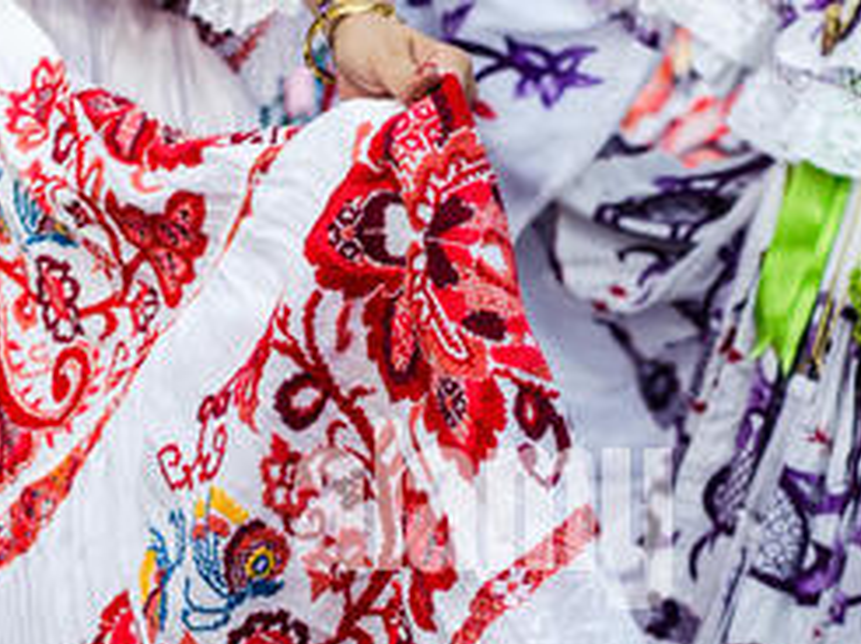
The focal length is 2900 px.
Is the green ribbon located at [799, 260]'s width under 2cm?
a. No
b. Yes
a.

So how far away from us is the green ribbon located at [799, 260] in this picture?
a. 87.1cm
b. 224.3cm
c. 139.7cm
b.

